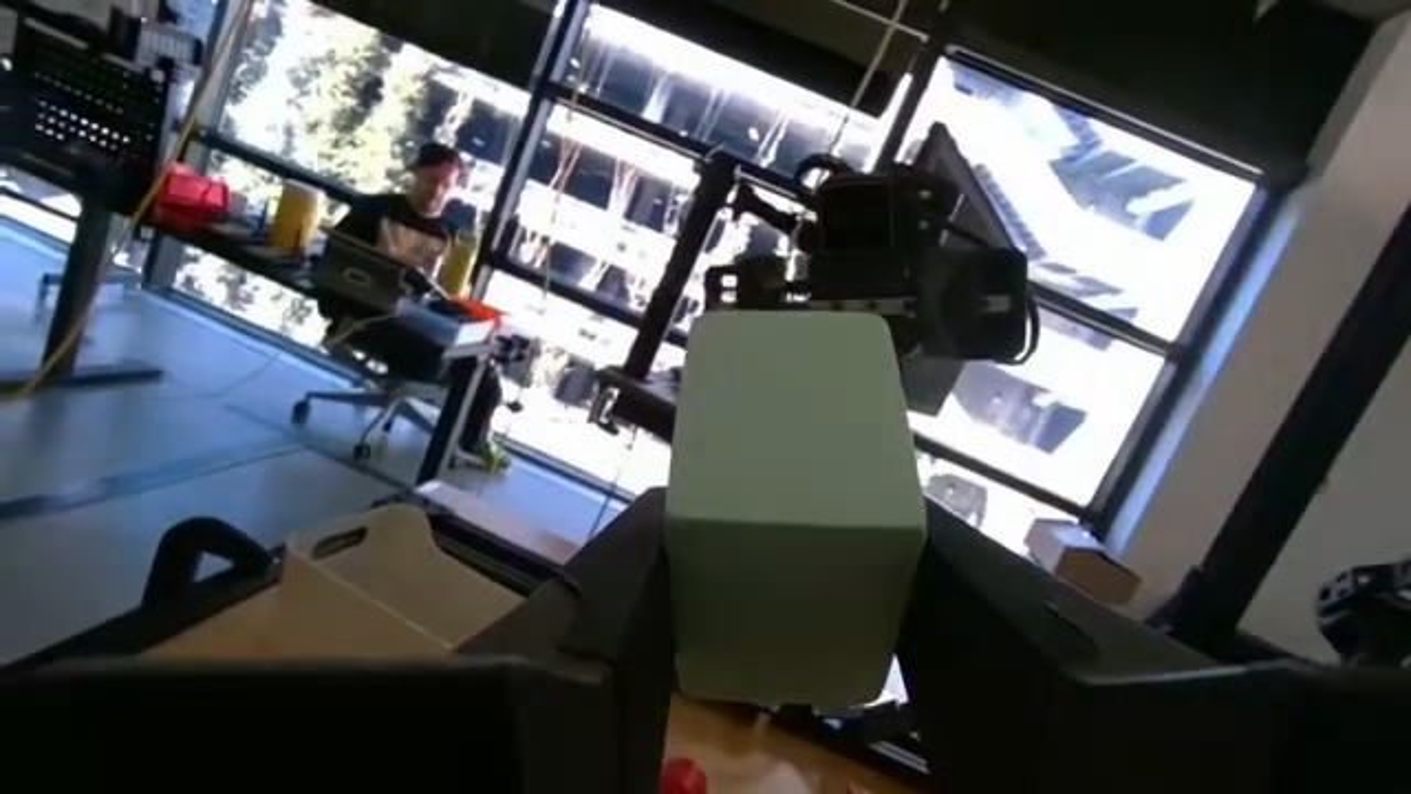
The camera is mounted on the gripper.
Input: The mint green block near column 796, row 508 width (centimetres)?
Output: 2.9 cm.
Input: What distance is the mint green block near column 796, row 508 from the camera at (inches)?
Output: 3.2 in.
